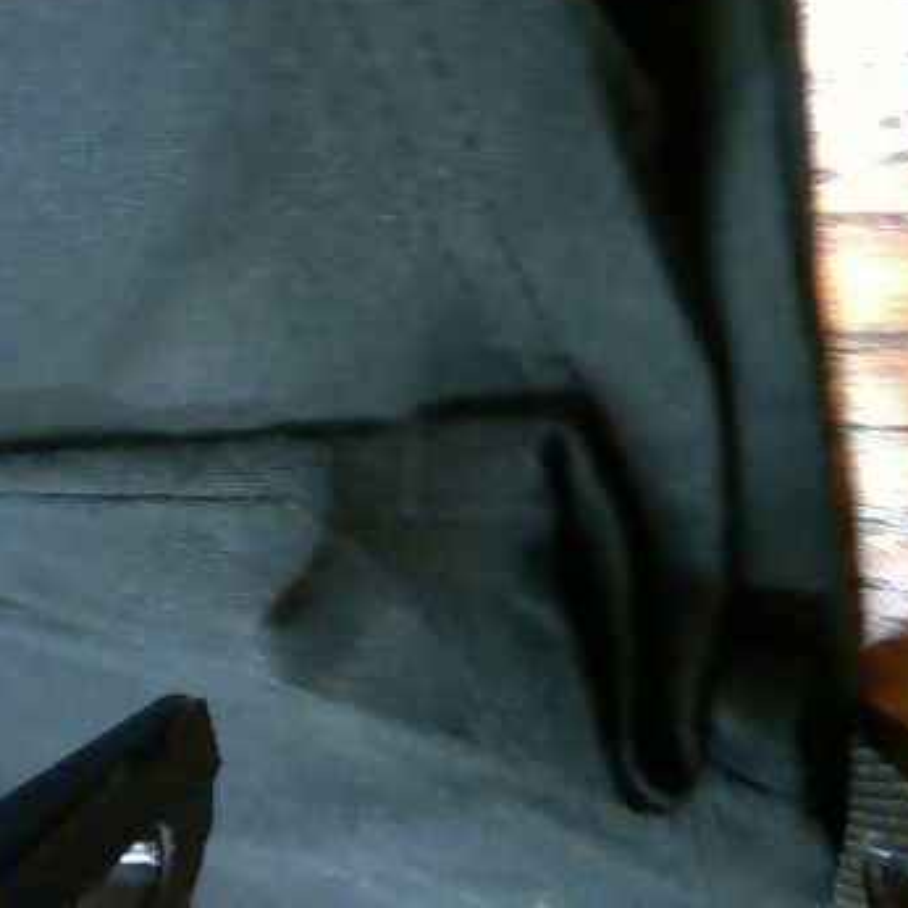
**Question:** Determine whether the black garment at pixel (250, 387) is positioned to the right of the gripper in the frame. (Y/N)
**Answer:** N

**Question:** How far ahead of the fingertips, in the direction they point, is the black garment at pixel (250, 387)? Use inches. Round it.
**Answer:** Estimated 1 in.

